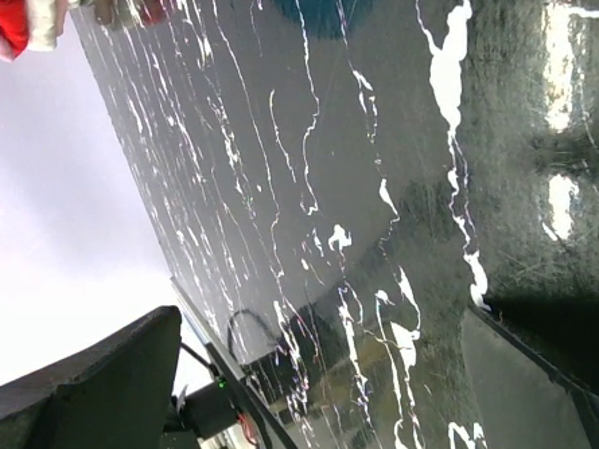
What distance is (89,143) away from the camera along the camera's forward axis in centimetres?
79.1

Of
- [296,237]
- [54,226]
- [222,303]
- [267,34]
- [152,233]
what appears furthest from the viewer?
[152,233]

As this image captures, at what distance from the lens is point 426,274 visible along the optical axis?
162mm

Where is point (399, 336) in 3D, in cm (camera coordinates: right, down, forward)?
(3.8, 4.2, 19.6)

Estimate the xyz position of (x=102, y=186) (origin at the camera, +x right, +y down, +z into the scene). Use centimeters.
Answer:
(-29.8, -5.8, 82.0)

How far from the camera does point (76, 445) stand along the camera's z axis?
0.286ft

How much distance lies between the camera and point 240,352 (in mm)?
560

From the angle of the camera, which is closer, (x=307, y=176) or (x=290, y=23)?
(x=290, y=23)

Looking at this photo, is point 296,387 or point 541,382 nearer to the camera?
point 541,382

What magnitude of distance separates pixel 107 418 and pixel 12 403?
0.022m

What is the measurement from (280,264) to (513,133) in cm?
20.1

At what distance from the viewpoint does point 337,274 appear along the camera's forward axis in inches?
8.97

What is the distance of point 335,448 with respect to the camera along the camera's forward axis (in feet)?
1.156

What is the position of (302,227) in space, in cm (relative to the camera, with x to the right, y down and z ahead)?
(0.1, 0.2, 24.4)

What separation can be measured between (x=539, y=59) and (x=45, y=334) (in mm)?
903

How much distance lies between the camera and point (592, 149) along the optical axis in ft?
0.306

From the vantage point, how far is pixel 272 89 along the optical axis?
0.213 meters

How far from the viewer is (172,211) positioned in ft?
1.901

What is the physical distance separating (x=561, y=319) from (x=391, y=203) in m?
0.064

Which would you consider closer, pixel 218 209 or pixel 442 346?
pixel 442 346

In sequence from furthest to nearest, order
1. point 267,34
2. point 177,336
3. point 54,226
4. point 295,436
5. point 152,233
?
point 152,233 > point 54,226 > point 295,436 > point 267,34 > point 177,336

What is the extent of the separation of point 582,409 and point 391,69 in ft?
0.310

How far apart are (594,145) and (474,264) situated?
0.170 ft
